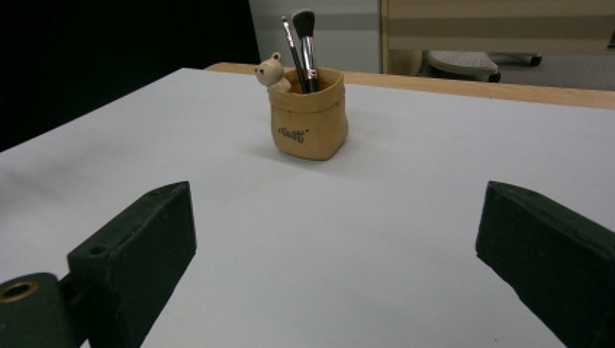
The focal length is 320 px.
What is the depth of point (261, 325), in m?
0.200
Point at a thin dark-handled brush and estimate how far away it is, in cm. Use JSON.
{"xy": [303, 16], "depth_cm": 33.0}
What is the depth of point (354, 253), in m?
0.234
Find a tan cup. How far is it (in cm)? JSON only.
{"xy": [308, 115], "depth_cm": 30.2}
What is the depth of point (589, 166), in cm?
26.9
